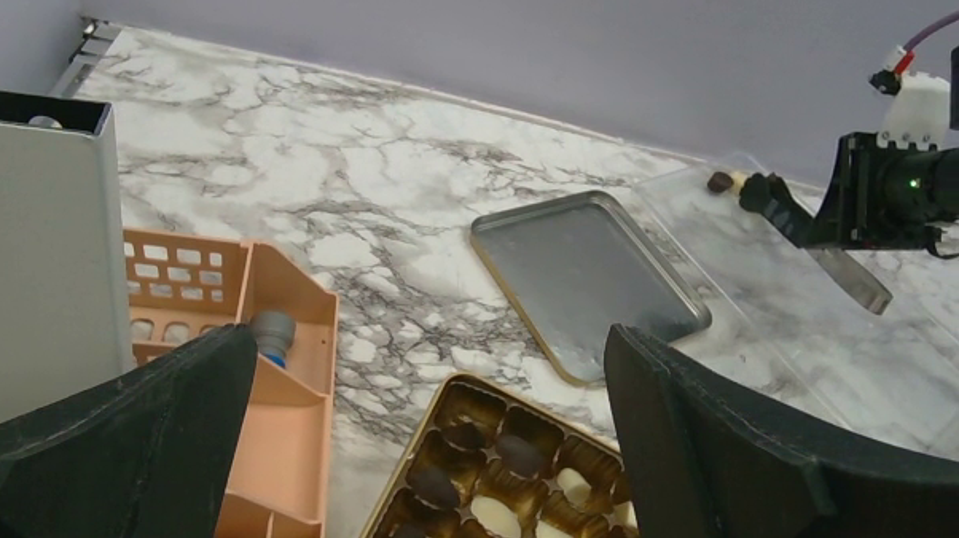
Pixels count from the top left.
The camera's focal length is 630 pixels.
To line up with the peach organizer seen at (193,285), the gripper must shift left.
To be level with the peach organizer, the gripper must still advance 18.5 centimeters.
